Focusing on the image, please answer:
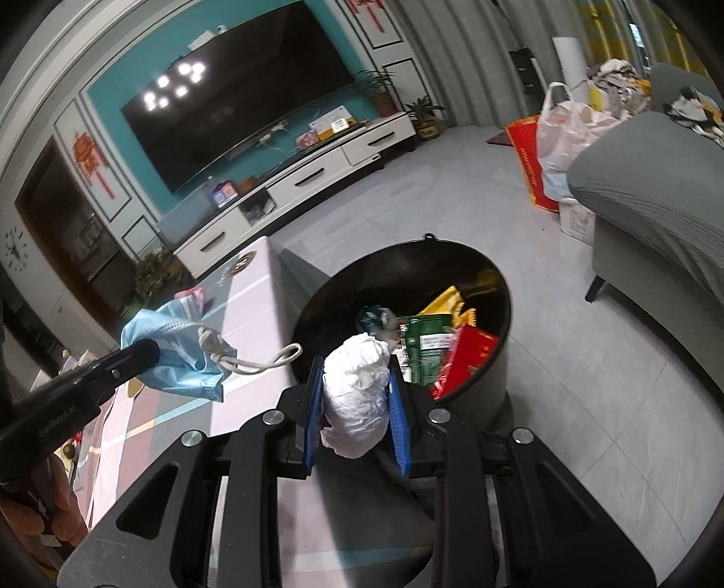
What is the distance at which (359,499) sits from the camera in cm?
20.1

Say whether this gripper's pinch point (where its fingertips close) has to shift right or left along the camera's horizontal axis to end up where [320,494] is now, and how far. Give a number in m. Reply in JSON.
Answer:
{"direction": "left", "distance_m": 0.030}

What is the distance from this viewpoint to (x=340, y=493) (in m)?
0.181

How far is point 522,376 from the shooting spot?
523mm

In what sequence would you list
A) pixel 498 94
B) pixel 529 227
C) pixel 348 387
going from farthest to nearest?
pixel 498 94, pixel 529 227, pixel 348 387

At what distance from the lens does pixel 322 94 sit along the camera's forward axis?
1742 mm

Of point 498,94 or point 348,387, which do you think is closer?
point 348,387

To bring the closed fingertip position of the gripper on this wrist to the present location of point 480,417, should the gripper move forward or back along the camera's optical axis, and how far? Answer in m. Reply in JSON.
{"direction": "forward", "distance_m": 0.091}

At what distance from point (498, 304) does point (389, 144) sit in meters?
1.984

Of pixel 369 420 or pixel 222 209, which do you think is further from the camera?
pixel 222 209

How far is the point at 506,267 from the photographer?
76.7 cm

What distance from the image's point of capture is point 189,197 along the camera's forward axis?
63.30 inches

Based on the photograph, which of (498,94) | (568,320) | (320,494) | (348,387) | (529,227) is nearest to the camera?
(348,387)

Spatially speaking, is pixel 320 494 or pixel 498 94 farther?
pixel 498 94

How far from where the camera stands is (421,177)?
4.908 ft

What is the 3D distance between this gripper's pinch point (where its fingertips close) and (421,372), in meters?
0.161

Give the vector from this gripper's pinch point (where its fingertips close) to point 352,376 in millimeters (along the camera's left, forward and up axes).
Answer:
(4, -25, 5)

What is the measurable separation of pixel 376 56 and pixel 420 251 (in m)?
2.418

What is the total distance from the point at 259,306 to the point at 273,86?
79.97 inches

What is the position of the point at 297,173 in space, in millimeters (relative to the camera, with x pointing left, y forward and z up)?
(424, 1748, 825)

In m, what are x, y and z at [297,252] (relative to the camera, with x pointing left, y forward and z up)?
(0.343, 1.505, 0.232)

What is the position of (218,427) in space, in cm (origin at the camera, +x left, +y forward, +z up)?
(15.4, 25.1, -14.5)

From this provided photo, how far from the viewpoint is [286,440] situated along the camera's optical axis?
71mm

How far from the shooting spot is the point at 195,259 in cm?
174.9

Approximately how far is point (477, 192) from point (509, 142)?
2.293 ft

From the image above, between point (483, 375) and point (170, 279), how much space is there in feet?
7.152

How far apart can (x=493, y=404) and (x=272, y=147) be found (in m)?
2.162
